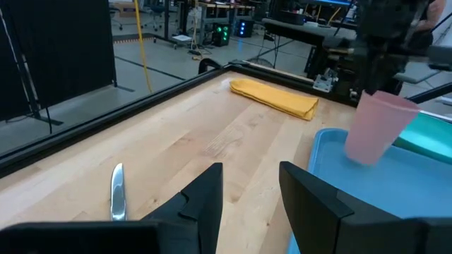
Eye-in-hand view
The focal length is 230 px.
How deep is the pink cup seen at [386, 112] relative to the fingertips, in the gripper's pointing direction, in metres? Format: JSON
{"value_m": 0.22}
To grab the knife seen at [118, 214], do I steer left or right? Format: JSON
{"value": "left"}
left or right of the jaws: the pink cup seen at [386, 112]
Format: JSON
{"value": "right"}
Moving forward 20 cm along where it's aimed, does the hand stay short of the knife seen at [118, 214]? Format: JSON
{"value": false}
